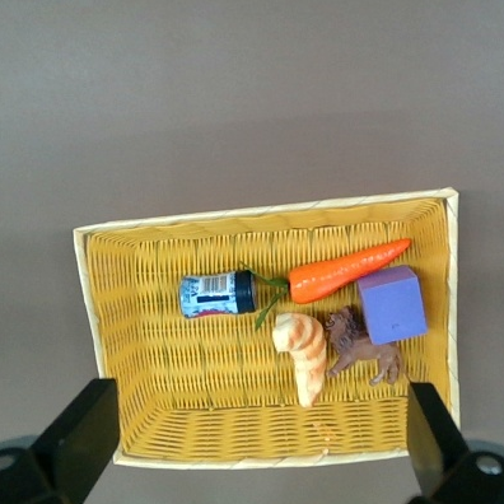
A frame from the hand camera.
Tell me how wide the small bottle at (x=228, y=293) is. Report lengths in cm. 4 centimeters
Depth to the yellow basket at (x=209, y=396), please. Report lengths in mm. 591 millimeters
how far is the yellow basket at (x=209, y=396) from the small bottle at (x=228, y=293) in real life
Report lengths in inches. 6 inches
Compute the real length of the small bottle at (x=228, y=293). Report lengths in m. 0.08 meters
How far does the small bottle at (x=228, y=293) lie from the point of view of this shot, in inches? 21 inches
